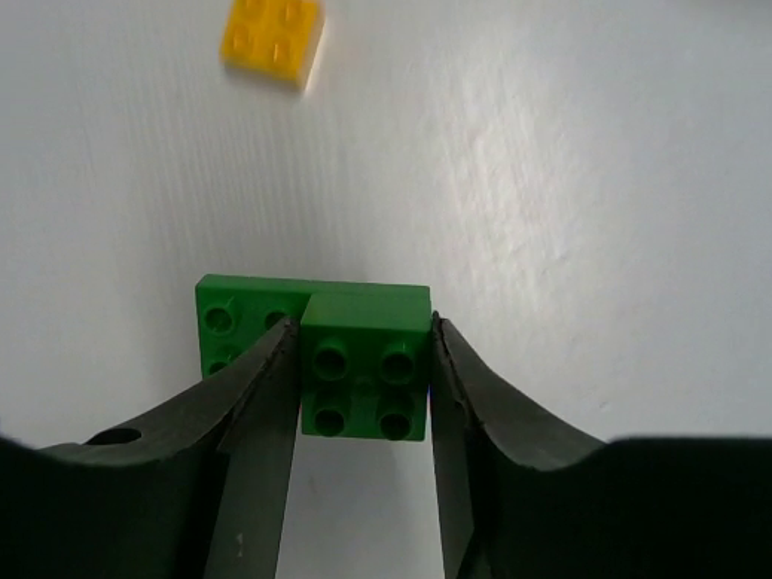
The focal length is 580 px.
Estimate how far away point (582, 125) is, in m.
0.24
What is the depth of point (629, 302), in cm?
24.2
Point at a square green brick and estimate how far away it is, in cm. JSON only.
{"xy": [366, 341], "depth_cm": 13.5}
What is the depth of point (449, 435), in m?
0.10
